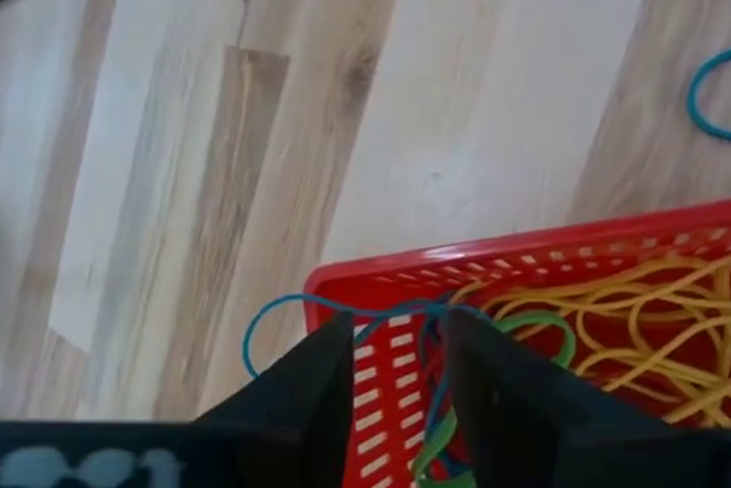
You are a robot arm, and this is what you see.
### After a 2 centimetres push forward along its pointing axis, is the end effector still shy of the red bin at pixel (x=595, y=348)? Format: JSON
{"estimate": true}

### Figure out whether the red bin at pixel (x=595, y=348) lies left or right of the hand. Format: JSON
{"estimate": "right"}

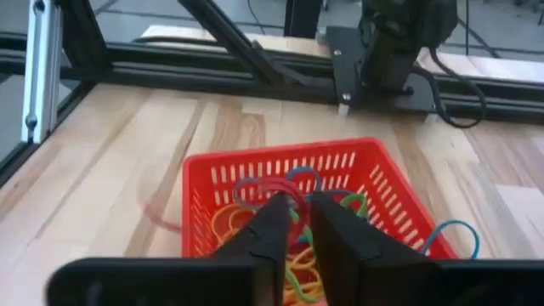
### After a 3 centimetres push forward along its pointing axis, is the end effector still shy of the red basket at pixel (x=399, y=208)? Format: JSON
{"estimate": true}

### Figure out whether the red basket at pixel (x=399, y=208) lies left or right of the hand. Format: JSON
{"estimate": "right"}

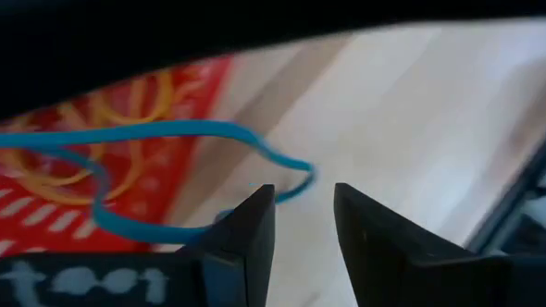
### Figure out whether the bin at pixel (x=39, y=226) lies left or right of the hand. Format: JSON
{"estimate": "left"}

